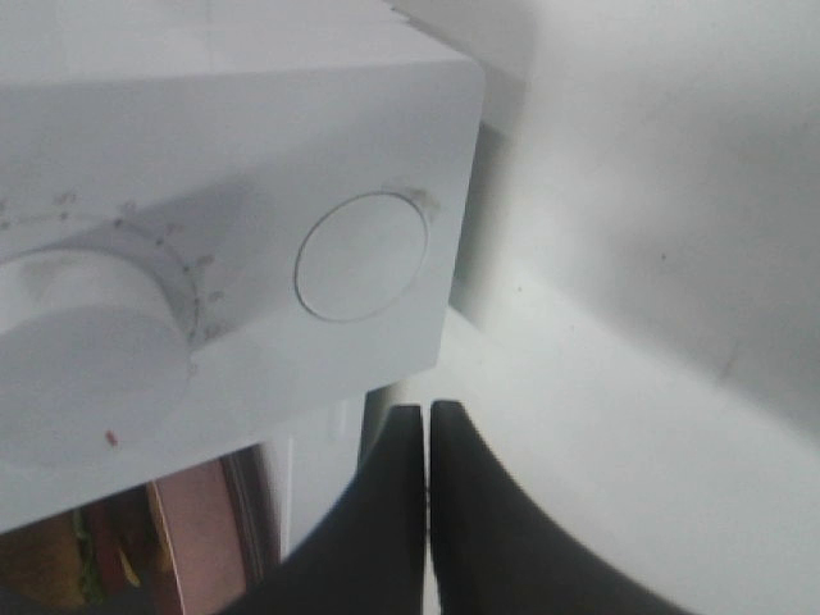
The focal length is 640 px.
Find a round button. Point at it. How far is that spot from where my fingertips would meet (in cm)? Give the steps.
Where the fingertips would meet: at (411, 451), depth ≈ 12.0 cm
Round button: at (361, 256), depth ≈ 14.7 cm
Forward = object depth − fingertip depth = 14.7 − 12.0 = 2.7 cm
Right of the fingertips ≈ -1.1 cm
Down from the fingertips ≈ -3.8 cm
Total distance = √(forward² + right² + down²) = √(2.7² + (-1.1)² + (-3.8)²) = 4.8 cm
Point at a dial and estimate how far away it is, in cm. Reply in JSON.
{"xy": [77, 333], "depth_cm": 10.3}
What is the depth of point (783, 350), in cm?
11.4
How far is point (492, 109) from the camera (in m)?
0.168
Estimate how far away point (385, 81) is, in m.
0.128
